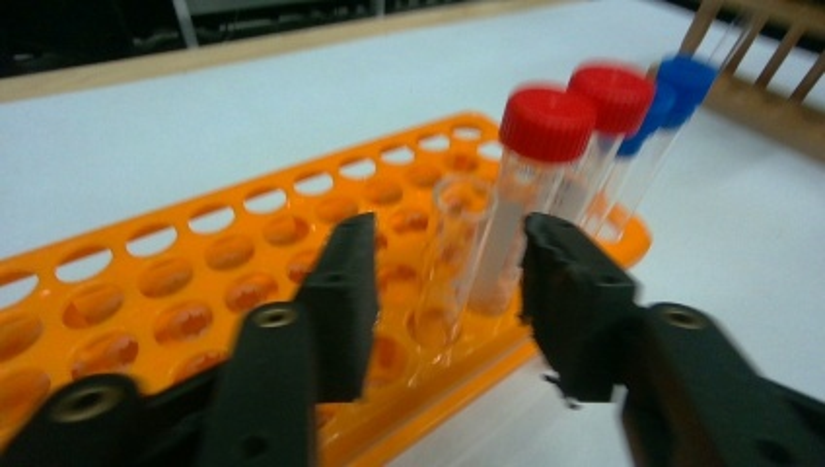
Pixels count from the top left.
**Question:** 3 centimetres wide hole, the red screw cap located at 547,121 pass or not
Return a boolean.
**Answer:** True

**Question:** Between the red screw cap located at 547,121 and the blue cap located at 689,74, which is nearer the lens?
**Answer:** red screw cap

